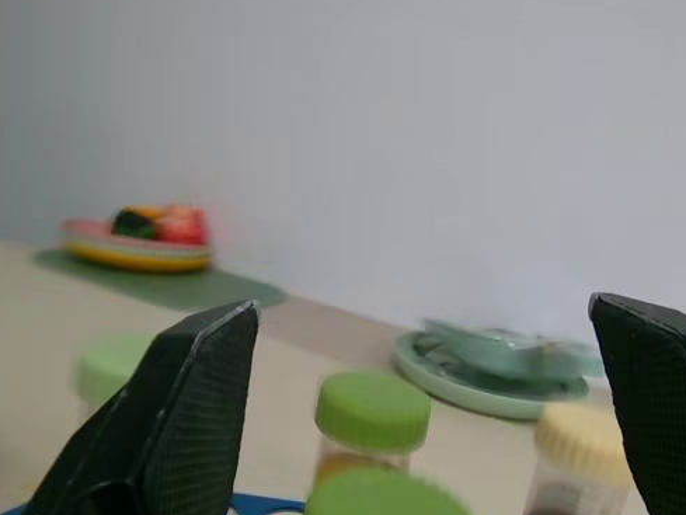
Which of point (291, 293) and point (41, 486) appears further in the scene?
point (291, 293)

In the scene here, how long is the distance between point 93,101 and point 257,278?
40.2cm

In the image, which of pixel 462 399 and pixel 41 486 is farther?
pixel 462 399

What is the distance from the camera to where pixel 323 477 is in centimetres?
15.9

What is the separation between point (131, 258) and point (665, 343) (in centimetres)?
74.6

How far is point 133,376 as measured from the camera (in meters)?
0.070

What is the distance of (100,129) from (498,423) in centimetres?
79.0

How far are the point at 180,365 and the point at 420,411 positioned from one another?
96 mm

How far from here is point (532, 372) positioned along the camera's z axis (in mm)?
501

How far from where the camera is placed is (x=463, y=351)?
0.539m

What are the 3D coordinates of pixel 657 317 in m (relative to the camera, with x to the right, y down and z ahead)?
(0.046, 0.009, 0.079)

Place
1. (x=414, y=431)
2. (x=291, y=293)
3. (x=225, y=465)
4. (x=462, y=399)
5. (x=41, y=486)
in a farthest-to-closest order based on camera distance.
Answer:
(x=291, y=293), (x=462, y=399), (x=414, y=431), (x=225, y=465), (x=41, y=486)

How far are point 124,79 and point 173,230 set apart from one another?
27.4cm

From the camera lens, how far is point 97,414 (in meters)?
0.065

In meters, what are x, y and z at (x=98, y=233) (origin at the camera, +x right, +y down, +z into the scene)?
(-0.343, -0.033, 0.801)

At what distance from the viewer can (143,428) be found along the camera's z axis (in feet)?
0.201

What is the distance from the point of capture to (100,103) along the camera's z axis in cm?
91.9

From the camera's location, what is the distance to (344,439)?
15.2cm

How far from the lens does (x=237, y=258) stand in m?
0.859

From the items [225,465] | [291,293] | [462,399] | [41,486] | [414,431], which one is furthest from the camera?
[291,293]

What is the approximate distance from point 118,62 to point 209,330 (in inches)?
36.76

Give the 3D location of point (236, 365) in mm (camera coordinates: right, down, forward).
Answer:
(-17, 17, 88)

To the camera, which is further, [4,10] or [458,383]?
[4,10]
